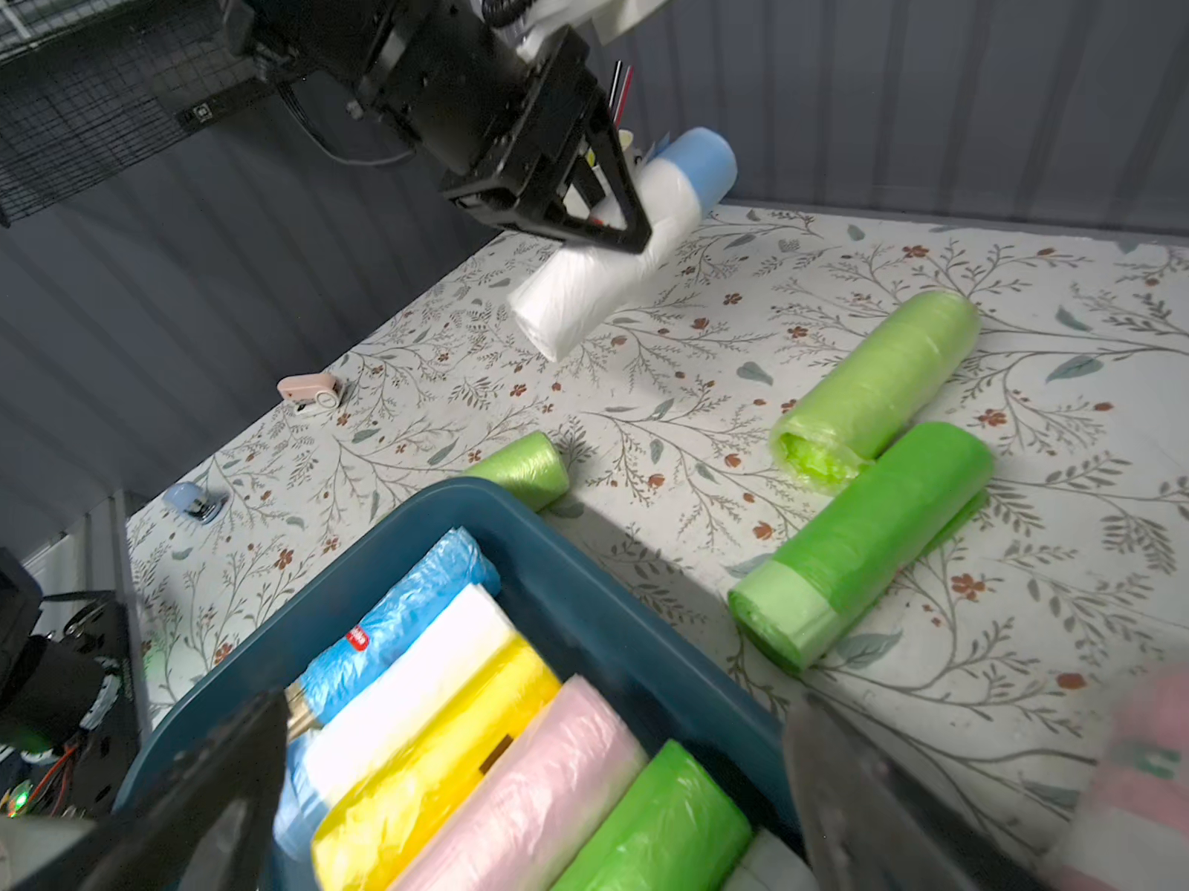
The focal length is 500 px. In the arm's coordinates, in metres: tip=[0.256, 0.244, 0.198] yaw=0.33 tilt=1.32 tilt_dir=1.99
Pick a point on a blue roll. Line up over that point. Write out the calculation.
Blue roll: at (455, 567)
Where the gripper would land: (656, 872)
Offset right in the image ≈ -0.097 m
Offset up in the image ≈ 0.137 m
Image right, in the arm's axes = (cos(yaw), sin(yaw)) = (cos(0.33), sin(0.33)) = (0.946, 0.324)
Image up, in the arm's axes = (-sin(yaw), cos(yaw)) = (-0.324, 0.946)
Move = offset right * image right + offset up * image up = -0.097 * (0.946, 0.324) + 0.137 * (-0.324, 0.946) = (-0.136, 0.098) m
Target = tip + move = (0.256, 0.244) + (-0.136, 0.098) = (0.120, 0.342) m
Distance to move = sqrt((-0.136)^2 + 0.098^2) = 0.168 m
Lined up to begin with (within 0.02 m)? 0.168 >= 0.02, so no
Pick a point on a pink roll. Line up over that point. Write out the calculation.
Pink roll: at (559, 777)
Where the gripper would land: (656, 872)
Offset right in the image ≈ -0.034 m
Offset up in the image ≈ 0.028 m
Image right, in the arm's axes = (cos(yaw), sin(yaw)) = (cos(0.33), sin(0.33)) = (0.946, 0.324)
Image up, in the arm's axes = (-sin(yaw), cos(yaw)) = (-0.324, 0.946)
Move = offset right * image right + offset up * image up = -0.034 * (0.946, 0.324) + 0.028 * (-0.324, 0.946) = (-0.041, 0.015) m
Target = tip + move = (0.256, 0.244) + (-0.041, 0.015) = (0.215, 0.259) m
Distance to move = sqrt((-0.041)^2 + 0.015^2) = 0.044 m
Lined up to begin with (within 0.02 m)? 0.044 >= 0.02, so no
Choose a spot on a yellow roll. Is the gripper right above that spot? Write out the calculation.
Yellow roll: at (381, 824)
Where the gripper would land: (656, 872)
Offset right in the image ≈ -0.117 m
Offset up in the image ≈ 0.019 m
Image right, in the arm's axes = (cos(yaw), sin(yaw)) = (cos(0.33), sin(0.33)) = (0.946, 0.324)
Image up, in the arm's axes = (-sin(yaw), cos(yaw)) = (-0.324, 0.946)
Move = offset right * image right + offset up * image up = -0.117 * (0.946, 0.324) + 0.019 * (-0.324, 0.946) = (-0.117, -0.020) m
Target = tip + move = (0.256, 0.244) + (-0.117, -0.020) = (0.139, 0.224) m
Distance to move = sqrt((-0.117)^2 + (-0.020)^2) = 0.119 m
Lined up (within 0.02 m)? 0.119 >= 0.02, so no
